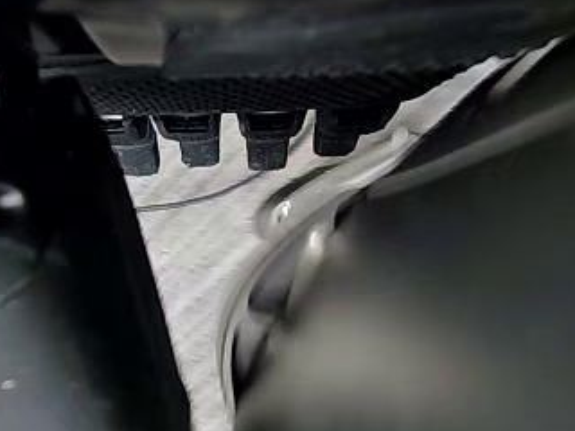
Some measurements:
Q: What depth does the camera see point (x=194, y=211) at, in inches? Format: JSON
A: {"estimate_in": 24.2}
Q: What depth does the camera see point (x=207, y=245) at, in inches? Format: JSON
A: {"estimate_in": 24.6}
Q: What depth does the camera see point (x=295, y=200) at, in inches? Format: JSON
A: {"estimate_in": 23.6}
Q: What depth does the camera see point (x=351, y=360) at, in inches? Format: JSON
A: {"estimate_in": 5.6}
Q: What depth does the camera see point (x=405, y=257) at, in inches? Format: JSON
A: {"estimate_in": 6.0}
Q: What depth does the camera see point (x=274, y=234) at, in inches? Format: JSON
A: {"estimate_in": 24.1}
